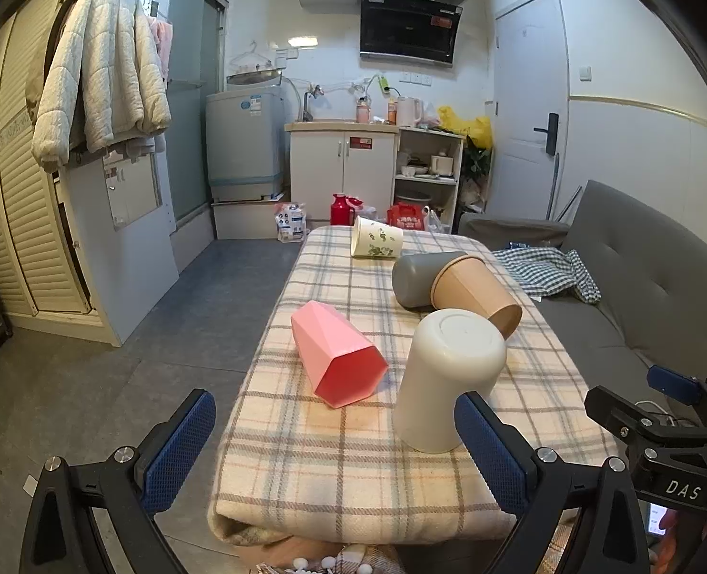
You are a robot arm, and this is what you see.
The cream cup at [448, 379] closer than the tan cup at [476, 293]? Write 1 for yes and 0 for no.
1
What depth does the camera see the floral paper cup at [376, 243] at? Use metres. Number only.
0.49
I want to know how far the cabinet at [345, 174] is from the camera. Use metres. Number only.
1.87
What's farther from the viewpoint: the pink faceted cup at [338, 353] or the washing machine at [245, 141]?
washing machine
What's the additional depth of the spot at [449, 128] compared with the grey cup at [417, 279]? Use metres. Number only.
1.51
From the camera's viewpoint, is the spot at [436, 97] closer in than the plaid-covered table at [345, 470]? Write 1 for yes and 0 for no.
0
